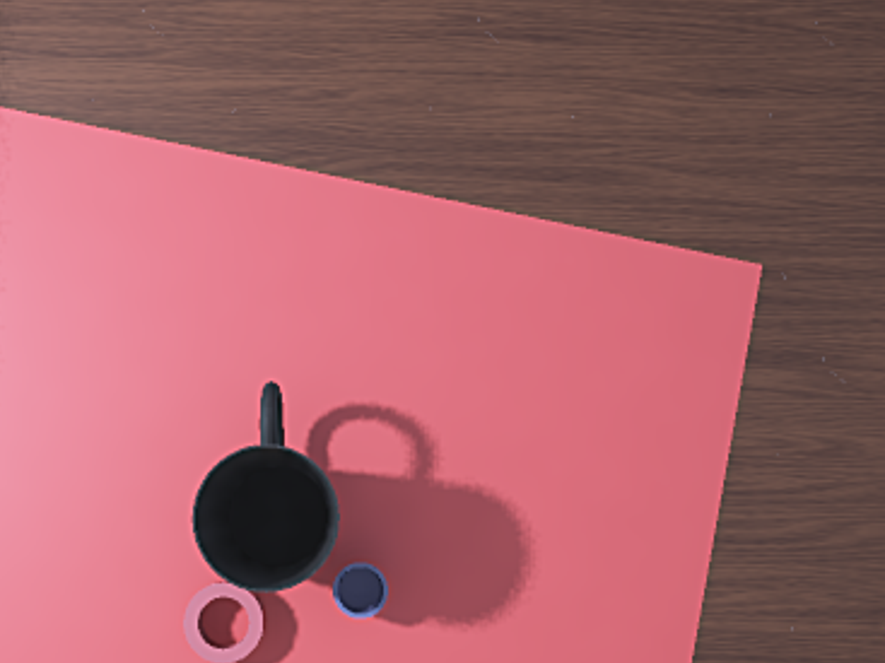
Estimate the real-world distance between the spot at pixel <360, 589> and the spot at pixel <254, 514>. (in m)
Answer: About 0.083 m
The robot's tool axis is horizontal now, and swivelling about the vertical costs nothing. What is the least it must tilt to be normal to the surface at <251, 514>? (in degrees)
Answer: About 90°
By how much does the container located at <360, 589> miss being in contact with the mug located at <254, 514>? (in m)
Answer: About 0.017 m
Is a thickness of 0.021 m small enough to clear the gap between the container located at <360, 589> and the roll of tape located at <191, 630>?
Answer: Yep
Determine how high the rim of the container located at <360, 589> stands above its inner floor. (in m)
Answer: About 0.020 m
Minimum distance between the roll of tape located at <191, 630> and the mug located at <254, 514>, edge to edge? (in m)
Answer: About 0.014 m
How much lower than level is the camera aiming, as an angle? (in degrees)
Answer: About 79°
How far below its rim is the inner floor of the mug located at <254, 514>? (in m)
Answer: About 0.095 m
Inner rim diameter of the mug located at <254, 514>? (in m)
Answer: About 0.078 m
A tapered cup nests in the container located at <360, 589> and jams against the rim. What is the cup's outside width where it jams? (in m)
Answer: About 0.028 m
